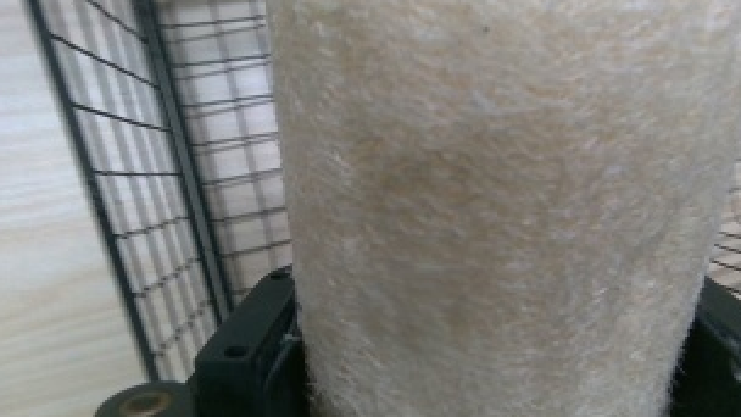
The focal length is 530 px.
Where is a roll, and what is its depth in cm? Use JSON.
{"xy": [498, 252], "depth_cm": 5.2}
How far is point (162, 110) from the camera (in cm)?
17.6
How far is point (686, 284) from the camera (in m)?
0.06
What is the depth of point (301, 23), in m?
0.05
